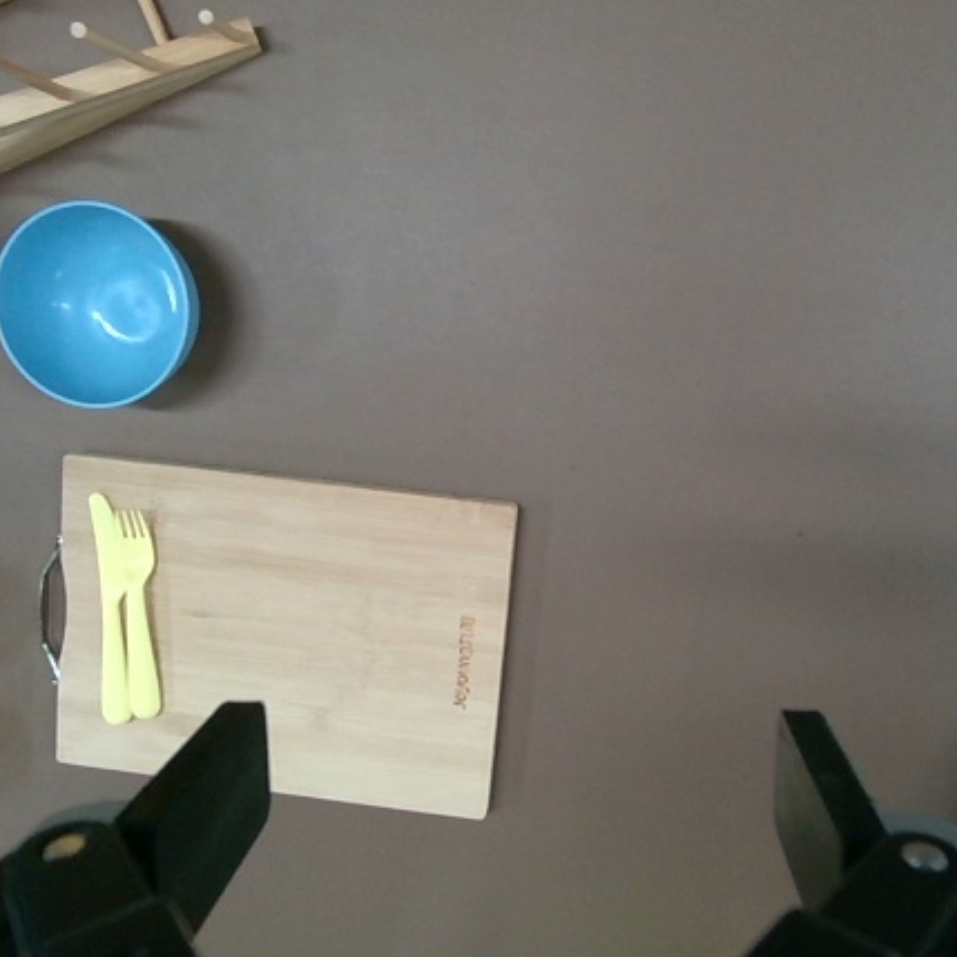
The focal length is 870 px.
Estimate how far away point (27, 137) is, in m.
0.584
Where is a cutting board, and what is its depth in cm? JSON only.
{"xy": [344, 605], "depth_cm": 62.4}
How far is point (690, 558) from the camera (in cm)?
62.1
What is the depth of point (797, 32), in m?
0.573
